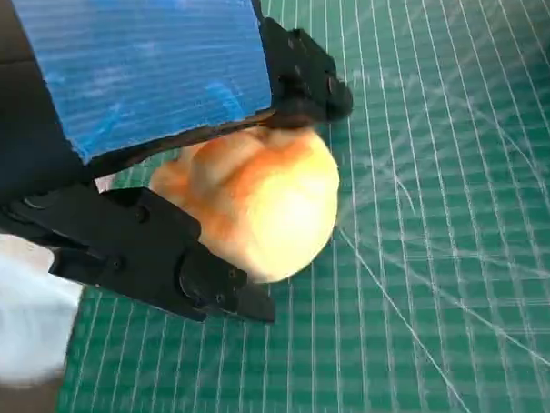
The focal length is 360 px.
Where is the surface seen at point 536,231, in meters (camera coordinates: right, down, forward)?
(0.103, 0.010, 0.137)

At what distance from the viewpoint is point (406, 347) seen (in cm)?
13.1

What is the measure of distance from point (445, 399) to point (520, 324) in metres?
0.038

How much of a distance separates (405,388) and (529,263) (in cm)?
6.7

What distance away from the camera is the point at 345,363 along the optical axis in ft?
0.440

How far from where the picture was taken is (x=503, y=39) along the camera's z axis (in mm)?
186

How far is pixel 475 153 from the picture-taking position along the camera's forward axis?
0.160 m

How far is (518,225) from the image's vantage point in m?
0.140

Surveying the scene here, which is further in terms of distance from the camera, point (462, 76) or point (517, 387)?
point (462, 76)

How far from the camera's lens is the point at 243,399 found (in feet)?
0.451

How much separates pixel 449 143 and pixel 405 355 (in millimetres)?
98

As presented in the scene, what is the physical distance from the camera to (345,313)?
0.143m

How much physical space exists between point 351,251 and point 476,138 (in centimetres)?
7.9

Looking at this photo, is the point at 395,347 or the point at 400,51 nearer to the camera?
the point at 395,347

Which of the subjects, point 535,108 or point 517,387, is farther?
point 535,108

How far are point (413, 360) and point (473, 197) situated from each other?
0.238ft

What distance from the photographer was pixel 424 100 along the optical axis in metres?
0.181

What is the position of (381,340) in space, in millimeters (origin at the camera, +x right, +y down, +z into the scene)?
(41, 51, 134)

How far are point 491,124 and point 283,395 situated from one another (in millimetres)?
151

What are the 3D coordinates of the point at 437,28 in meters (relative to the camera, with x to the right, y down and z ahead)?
(0.093, -0.101, 0.202)

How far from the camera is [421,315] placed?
135mm
